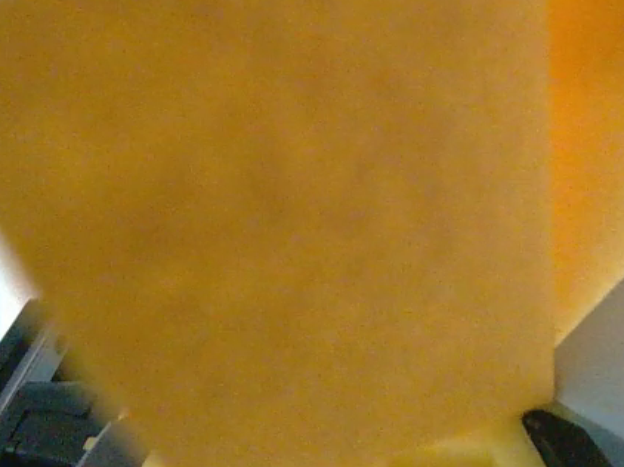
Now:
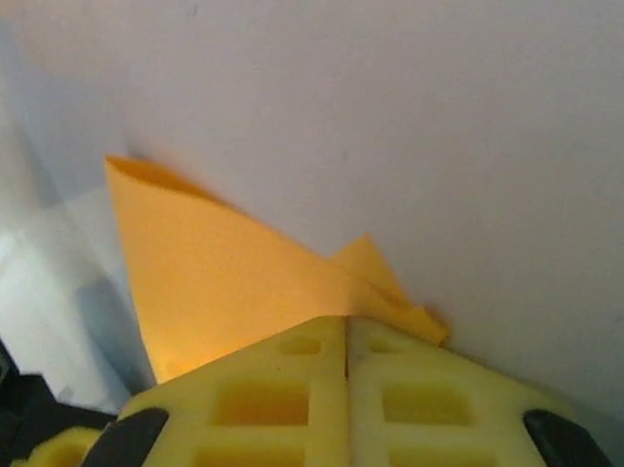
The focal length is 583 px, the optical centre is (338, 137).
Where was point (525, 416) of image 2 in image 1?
on the gripper
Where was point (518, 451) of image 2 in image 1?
on the gripper
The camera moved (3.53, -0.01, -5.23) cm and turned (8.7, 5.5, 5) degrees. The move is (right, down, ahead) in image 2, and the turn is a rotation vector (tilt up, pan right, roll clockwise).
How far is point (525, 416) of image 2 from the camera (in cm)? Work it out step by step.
Same point in image 1: it moves with the camera, so can't triangulate
Depth: about 6.3 cm
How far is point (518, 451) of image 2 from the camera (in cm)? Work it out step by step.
Same point in image 1: it moves with the camera, so can't triangulate
Depth: about 5.7 cm
